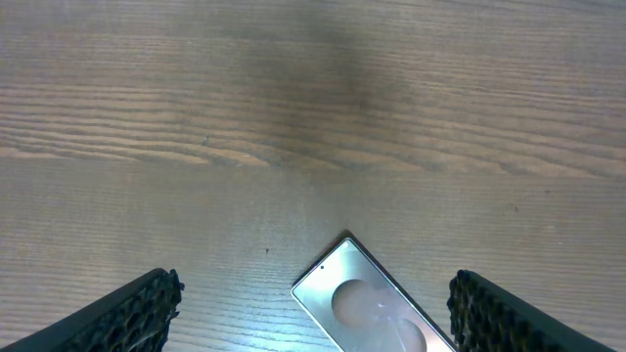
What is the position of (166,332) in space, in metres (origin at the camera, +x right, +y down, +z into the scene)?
(-0.044, 0.047, 0.094)

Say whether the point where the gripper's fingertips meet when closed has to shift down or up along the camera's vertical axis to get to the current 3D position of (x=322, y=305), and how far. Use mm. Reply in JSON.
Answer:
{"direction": "down", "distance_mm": 91}

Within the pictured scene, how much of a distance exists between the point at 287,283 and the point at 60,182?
0.843 ft

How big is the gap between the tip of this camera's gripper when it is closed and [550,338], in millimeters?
58

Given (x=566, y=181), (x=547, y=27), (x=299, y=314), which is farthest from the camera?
(x=547, y=27)

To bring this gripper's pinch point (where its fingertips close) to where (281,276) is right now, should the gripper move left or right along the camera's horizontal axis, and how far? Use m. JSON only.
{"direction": "left", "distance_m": 0.033}

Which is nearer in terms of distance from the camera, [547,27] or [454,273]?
[454,273]

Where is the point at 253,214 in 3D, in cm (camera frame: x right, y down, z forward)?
(-6.2, 3.8, 32.1)

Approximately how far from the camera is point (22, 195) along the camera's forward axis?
0.323 m

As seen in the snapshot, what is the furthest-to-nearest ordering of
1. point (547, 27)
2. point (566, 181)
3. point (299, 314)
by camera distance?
point (547, 27) > point (566, 181) > point (299, 314)

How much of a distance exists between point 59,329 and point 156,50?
1.180 feet

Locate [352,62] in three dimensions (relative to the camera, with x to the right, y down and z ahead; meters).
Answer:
(0.041, -0.126, 0.349)

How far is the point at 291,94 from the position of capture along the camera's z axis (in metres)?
0.342

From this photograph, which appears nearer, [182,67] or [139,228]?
[139,228]

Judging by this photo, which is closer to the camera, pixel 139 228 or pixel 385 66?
pixel 139 228

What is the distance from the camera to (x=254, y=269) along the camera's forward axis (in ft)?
1.026

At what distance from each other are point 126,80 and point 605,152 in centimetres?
52.1

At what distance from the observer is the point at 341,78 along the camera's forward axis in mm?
346

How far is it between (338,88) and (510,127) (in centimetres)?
18.8

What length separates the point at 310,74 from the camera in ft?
1.135

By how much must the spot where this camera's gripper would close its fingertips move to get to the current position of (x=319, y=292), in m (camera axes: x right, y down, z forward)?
(0.005, 0.079, 0.212)

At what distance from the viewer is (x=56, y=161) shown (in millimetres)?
329

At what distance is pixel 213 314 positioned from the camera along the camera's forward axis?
30.6cm

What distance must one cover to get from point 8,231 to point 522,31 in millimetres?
588

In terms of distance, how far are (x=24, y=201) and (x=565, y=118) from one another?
1.887ft

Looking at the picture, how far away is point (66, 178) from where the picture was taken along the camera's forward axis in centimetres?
32.7

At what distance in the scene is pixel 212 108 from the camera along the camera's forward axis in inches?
13.37
